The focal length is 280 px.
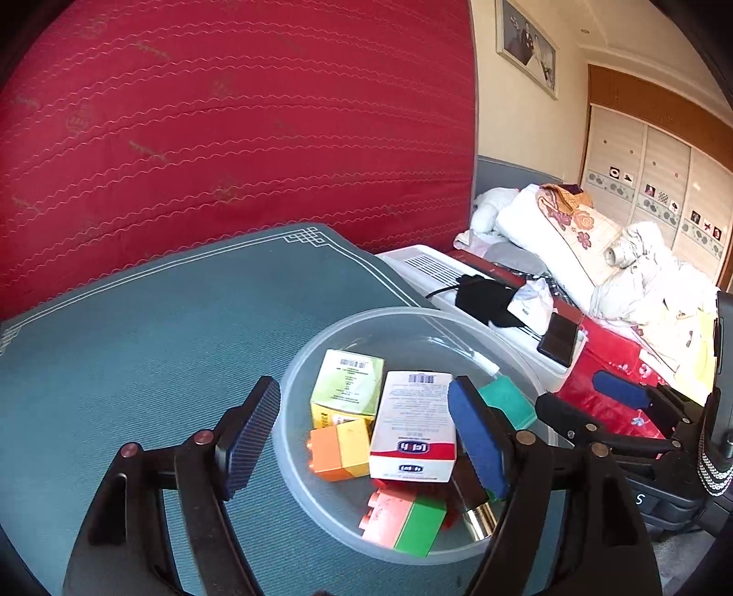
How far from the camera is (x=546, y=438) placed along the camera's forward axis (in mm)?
170

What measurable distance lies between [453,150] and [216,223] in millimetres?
815

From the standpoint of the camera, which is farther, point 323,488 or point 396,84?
point 396,84

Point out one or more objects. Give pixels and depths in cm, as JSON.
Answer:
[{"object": "teal table mat", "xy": [137, 358], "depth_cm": 23.4}, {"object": "translucent plastic bowl", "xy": [293, 366], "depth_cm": 21.0}]

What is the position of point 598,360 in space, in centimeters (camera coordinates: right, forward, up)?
(89.2, 76.5, -20.0)

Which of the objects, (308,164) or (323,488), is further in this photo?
(308,164)

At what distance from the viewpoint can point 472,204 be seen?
1056 millimetres

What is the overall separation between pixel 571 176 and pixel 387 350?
11.226ft

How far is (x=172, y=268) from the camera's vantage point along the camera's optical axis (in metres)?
0.382

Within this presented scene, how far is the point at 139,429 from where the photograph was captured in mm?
172

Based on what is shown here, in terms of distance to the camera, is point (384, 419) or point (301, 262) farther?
point (301, 262)

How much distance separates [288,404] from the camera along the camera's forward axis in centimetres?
18.6

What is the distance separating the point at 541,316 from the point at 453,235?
654 mm

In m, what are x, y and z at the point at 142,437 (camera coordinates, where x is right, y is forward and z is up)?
(-0.189, 0.168, -0.112)

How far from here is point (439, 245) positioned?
3.298 feet

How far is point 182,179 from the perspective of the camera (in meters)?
0.426

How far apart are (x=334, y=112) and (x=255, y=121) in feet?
0.649

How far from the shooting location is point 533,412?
0.179 meters
